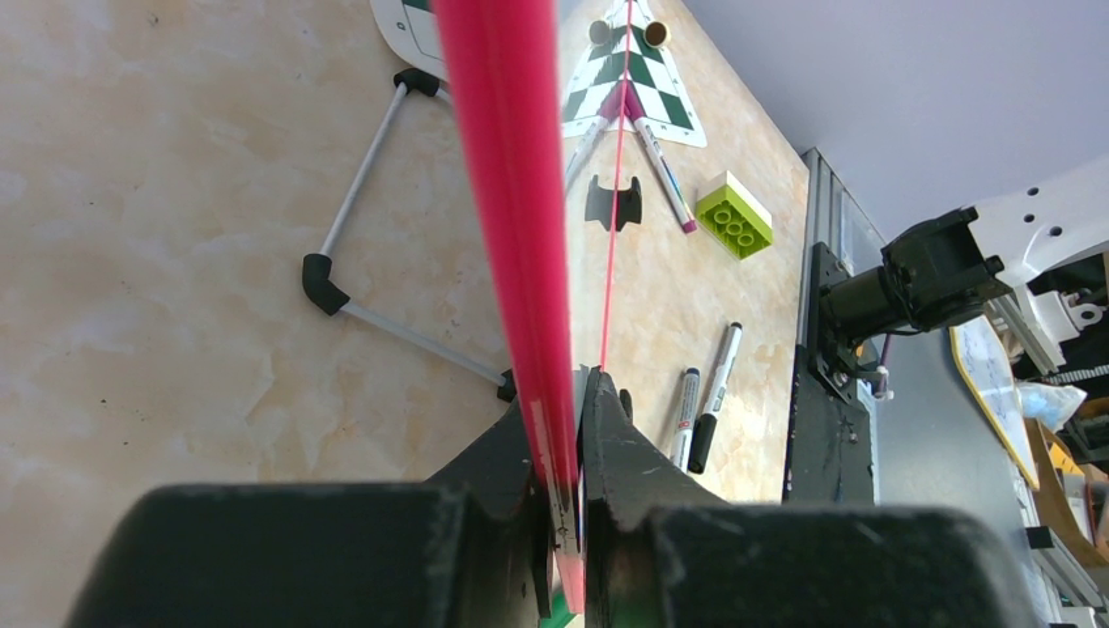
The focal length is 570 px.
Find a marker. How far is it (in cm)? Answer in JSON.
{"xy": [637, 114], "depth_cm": 46.3}
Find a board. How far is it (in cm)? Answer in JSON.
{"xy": [980, 353], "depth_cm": 92.8}
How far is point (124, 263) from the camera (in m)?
0.188
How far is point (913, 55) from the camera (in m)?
0.668
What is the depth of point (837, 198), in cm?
76.2
